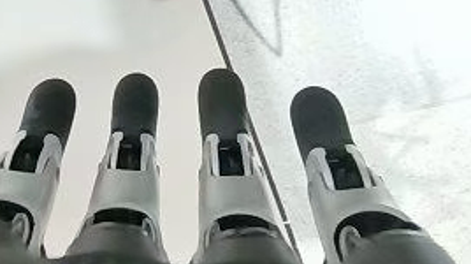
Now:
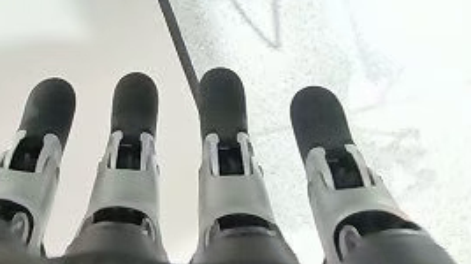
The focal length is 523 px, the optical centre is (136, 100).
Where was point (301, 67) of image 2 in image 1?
[348, 64]
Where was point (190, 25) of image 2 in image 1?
[229, 20]
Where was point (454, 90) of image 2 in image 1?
out of view
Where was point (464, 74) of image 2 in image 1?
out of view
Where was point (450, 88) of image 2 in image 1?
out of view
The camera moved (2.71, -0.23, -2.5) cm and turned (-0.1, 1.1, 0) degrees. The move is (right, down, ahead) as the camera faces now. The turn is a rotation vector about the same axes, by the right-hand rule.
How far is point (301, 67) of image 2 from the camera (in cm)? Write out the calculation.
In image 1: (348, 64)
Lens distortion: small
Without the rotation = (348, 64) rotated by (0.1, -1.1, 0) degrees = (336, 63)
Parallax in x = 336 - 301 = 35 px
Pixels from centre = 336 - 136 = 200 px
Depth = (focal length * move right - pixels from centre * move ahead) / parallax = (523 * 2.71 - 200 * (-2.5)) / 35 = (1417.33 - (-500)) / 35 = 1917.33 / 35 = 54.8 cm
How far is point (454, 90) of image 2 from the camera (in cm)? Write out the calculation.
In image 1: out of view, so can't triangulate
Depth by eye ~ 52.1 cm
